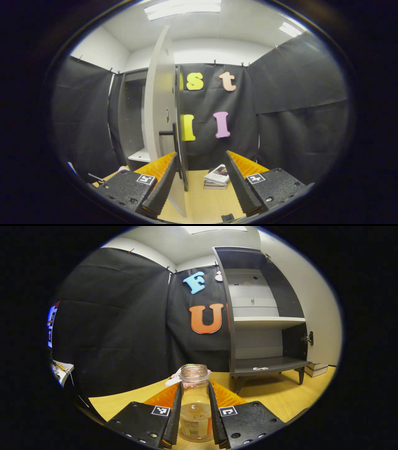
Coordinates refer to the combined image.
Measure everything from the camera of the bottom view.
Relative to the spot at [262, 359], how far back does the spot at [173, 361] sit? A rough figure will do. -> Approximately 46 cm
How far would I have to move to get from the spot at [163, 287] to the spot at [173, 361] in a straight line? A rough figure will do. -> Approximately 84 cm
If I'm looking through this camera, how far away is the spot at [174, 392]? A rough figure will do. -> Approximately 10 cm
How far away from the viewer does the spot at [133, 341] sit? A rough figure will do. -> Approximately 65 cm
